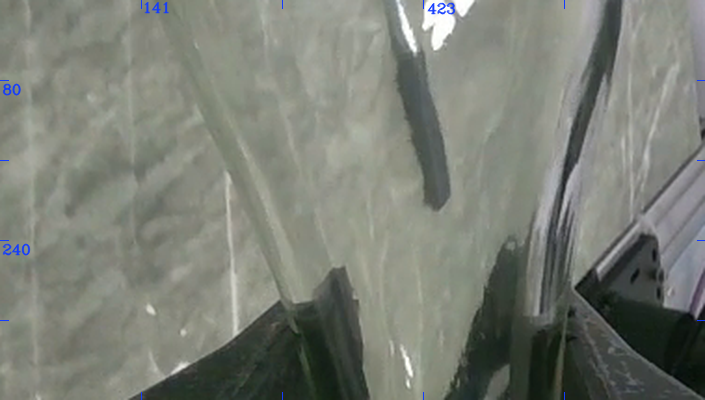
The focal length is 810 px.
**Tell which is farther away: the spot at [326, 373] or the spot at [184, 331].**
Farther: the spot at [184, 331]

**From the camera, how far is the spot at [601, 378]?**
About 4 in from the camera.

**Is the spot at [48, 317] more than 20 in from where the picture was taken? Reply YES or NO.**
NO

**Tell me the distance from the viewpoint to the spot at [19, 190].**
Roughly 11 in from the viewpoint.

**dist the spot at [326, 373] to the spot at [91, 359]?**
approx 8 in

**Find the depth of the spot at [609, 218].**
22 in from the camera.

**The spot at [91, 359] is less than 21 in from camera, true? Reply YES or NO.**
YES

